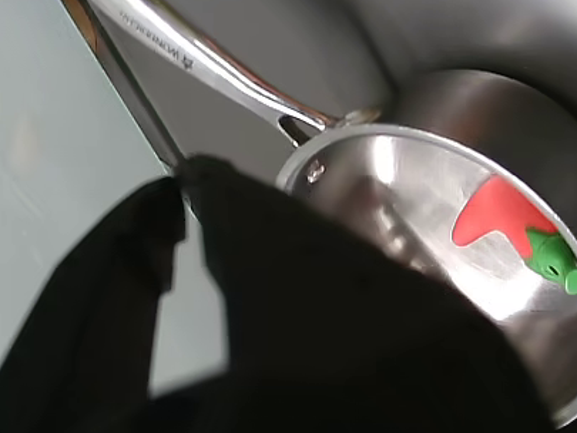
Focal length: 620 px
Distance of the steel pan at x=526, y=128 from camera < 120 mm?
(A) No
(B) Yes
A

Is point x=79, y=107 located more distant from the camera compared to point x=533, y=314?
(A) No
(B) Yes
B

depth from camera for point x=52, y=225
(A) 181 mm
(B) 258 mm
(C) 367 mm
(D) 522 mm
D

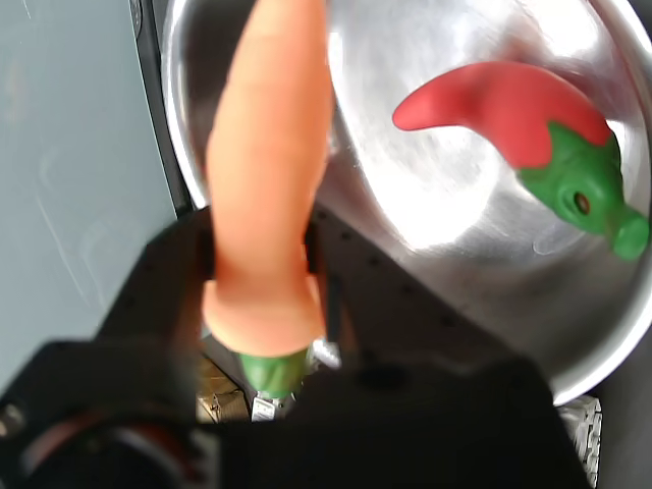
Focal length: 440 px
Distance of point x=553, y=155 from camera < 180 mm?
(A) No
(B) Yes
B

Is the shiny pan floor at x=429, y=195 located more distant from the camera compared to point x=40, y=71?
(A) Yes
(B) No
B

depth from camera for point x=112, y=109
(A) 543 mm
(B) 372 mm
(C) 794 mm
B

